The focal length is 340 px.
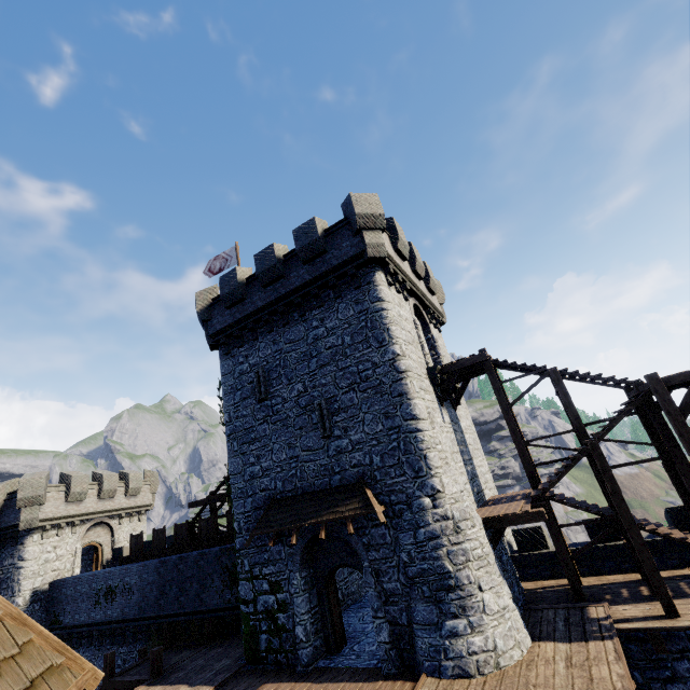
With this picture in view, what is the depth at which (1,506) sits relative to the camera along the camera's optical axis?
2309 centimetres

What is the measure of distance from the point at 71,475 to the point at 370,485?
24.8m

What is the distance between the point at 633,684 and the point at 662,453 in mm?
8792

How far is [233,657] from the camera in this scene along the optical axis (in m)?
14.4

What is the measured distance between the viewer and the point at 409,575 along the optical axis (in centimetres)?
1118

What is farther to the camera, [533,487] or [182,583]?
[182,583]

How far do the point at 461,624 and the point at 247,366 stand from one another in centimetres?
1306

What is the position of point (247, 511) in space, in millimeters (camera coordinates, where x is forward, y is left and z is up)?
(15195, 4297, -7336)

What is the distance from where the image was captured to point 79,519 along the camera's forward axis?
2538 cm

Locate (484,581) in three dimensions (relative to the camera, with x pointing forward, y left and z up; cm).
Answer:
(1045, -423, -716)

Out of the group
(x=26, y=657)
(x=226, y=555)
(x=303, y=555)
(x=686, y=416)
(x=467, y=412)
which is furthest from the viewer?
(x=467, y=412)

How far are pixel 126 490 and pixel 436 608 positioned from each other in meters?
28.9

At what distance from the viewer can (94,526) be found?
88.6ft

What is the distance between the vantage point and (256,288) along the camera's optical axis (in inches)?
688

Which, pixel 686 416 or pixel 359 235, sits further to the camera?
pixel 359 235

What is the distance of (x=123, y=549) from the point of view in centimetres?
2652

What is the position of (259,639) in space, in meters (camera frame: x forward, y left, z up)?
(13.50, 3.35, -11.54)

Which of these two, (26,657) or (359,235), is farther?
(359,235)

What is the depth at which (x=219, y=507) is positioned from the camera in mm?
22266

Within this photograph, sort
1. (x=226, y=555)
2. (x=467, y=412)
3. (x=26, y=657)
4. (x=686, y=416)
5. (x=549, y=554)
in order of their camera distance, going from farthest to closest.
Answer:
(x=467, y=412) > (x=226, y=555) > (x=549, y=554) > (x=686, y=416) > (x=26, y=657)

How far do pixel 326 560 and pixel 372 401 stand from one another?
6621mm

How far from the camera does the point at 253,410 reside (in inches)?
643

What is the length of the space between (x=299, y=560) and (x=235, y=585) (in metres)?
6.23
